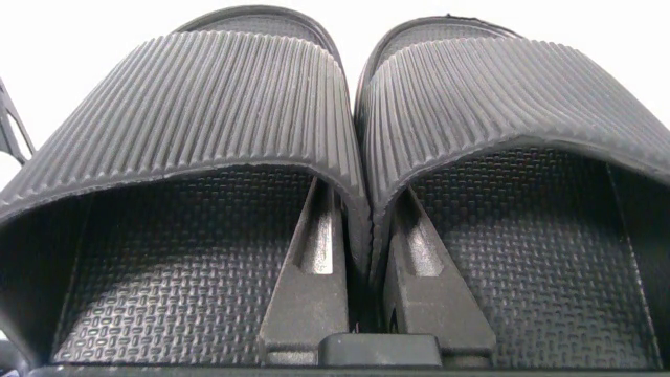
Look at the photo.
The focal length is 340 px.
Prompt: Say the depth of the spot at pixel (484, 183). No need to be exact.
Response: The spot at pixel (484, 183) sits about 116 mm away.

